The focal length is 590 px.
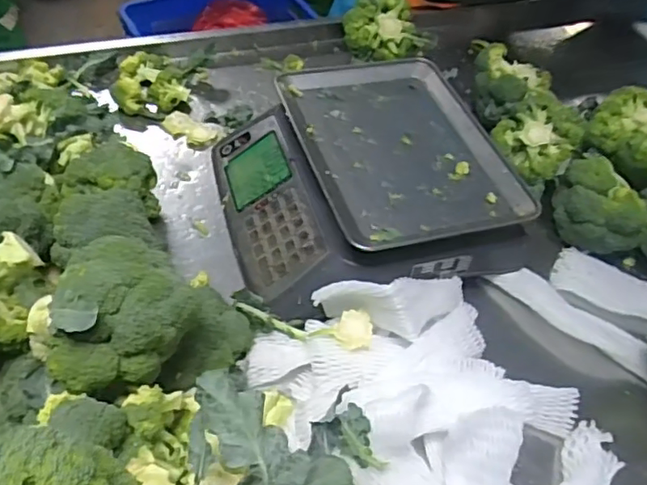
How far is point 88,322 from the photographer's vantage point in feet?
1.437

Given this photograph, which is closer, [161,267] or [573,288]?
[161,267]

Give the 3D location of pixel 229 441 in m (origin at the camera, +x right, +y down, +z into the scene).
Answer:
(-0.062, 0.130, 0.388)

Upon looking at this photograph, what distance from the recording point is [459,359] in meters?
0.608

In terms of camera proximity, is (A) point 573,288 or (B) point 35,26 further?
(B) point 35,26

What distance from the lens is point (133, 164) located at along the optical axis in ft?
2.314

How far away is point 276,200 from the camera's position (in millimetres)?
723

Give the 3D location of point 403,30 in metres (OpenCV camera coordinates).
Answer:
(0.128, -0.341, 0.954)

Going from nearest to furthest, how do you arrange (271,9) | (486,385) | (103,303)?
(103,303) → (486,385) → (271,9)

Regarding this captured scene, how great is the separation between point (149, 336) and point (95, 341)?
4.0 cm

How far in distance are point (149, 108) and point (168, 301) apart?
1.617 ft

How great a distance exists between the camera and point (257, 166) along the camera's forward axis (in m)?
0.767

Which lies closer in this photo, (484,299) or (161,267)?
(161,267)

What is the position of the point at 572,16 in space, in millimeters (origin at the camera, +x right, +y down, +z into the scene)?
(459, -416, 1093)

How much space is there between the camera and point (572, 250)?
758 millimetres

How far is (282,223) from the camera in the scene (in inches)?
27.59

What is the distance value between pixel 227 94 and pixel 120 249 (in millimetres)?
512

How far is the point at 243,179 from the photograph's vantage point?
77.3 centimetres

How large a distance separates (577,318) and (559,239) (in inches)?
4.96

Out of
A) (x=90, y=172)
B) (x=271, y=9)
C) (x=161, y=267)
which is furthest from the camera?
(x=271, y=9)

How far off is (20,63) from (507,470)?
0.874 m

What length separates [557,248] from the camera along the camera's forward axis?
30.46 inches

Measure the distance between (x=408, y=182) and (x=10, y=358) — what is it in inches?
17.84
